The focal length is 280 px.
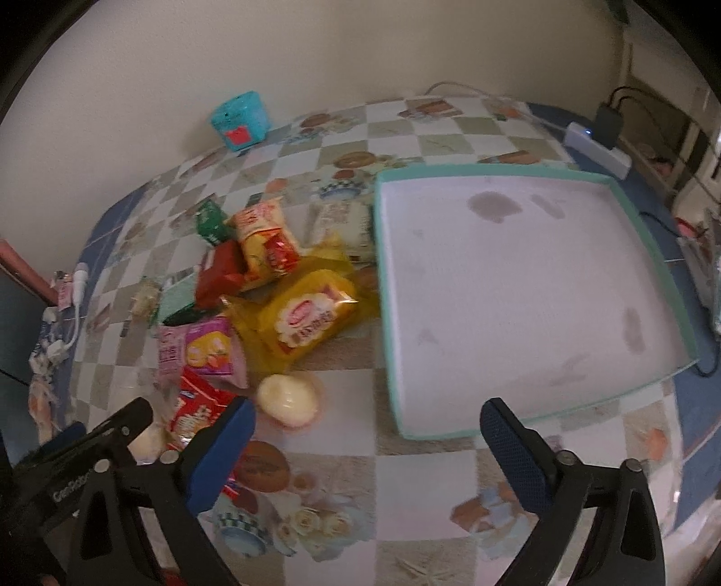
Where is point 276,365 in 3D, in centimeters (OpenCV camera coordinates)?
(-6.2, 3.3, 18.6)

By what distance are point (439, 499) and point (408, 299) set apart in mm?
145

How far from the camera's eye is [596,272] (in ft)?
0.615

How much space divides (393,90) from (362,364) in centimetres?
46.9

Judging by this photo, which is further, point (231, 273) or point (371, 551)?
point (231, 273)

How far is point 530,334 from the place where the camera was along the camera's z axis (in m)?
0.180

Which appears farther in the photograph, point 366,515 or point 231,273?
point 231,273

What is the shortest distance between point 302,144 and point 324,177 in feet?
0.381

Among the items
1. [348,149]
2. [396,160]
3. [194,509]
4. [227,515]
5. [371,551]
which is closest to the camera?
[194,509]

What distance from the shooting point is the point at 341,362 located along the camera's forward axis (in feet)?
0.654

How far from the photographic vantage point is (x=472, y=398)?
17.1 centimetres

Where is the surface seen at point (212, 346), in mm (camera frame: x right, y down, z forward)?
(-116, 22, 186)

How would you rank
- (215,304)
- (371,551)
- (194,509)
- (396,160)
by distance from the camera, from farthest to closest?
(396,160) → (215,304) → (371,551) → (194,509)

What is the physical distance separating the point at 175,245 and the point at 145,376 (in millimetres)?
182

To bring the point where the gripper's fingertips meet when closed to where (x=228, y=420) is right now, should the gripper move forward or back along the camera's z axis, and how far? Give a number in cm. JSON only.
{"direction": "back", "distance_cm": 4.7}

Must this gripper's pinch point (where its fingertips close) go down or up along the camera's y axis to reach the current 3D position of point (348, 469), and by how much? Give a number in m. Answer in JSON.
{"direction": "down", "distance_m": 0.064}

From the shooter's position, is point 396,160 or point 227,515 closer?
point 227,515

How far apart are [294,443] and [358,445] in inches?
1.85

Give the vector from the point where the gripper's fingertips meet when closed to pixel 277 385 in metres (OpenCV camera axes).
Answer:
(-0.055, 0.005, 0.032)

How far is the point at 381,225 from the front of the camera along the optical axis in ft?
0.696

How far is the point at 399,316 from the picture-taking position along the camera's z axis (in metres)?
0.204

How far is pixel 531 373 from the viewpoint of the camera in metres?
0.168

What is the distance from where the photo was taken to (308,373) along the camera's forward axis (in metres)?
0.200

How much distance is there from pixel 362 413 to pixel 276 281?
138 millimetres

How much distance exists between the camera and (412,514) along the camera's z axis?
144 millimetres

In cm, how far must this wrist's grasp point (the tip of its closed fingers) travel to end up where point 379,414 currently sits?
5.8

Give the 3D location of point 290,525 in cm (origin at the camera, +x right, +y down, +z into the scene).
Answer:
(-5.3, 14.6, 15.0)
